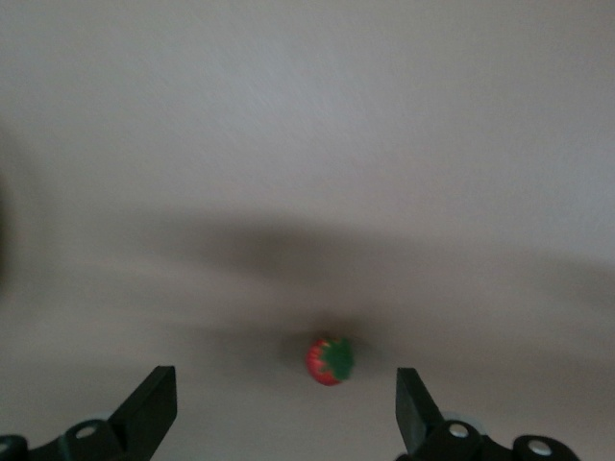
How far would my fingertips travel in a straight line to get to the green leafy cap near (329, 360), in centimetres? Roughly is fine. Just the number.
8
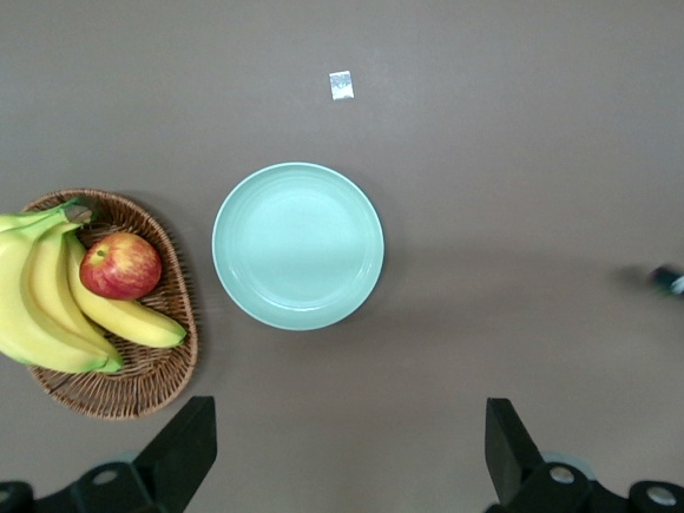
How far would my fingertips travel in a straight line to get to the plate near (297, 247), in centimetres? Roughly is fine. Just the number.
39
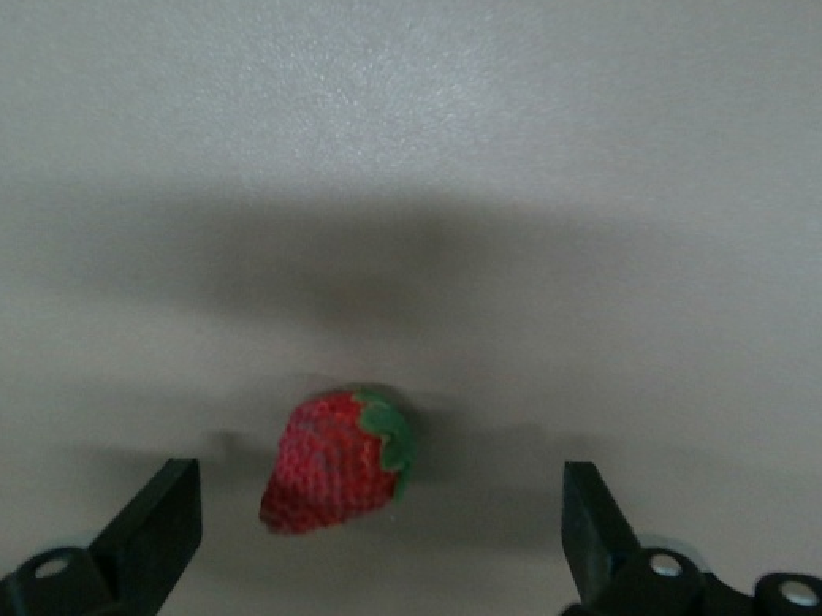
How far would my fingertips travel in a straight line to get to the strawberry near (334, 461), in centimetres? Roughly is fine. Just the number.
2
